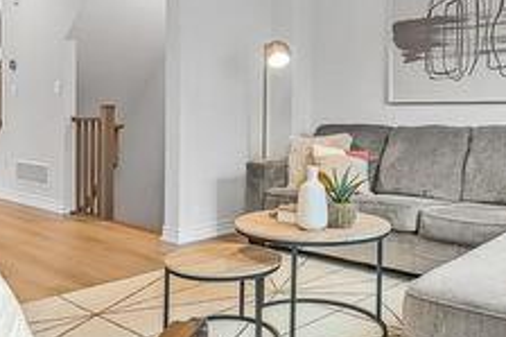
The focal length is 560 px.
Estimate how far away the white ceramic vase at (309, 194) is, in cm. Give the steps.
Edges: (311, 165), (311, 230)
Physical span: about 28.5 cm
Apparent span = 230 - 165 = 65 px
Distance from the camera = focal length * physical span / apparent span = 560 * 28.5 / 65 = 245.5 cm
